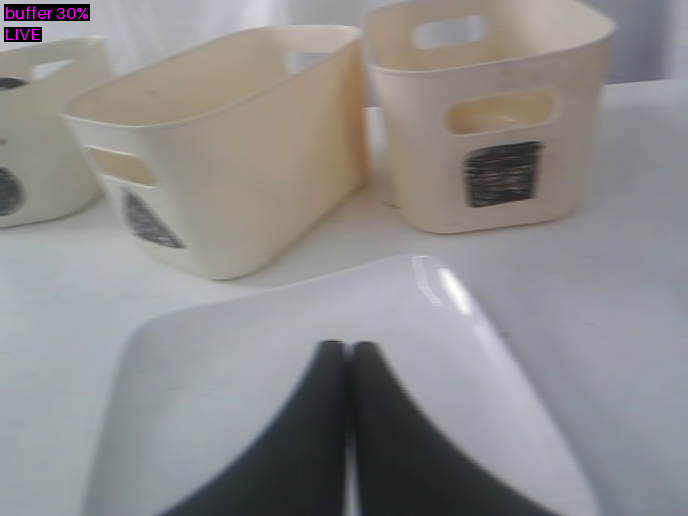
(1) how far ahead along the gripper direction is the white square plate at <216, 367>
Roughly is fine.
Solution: 22 centimetres.
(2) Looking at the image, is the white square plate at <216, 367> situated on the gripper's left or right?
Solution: Left.
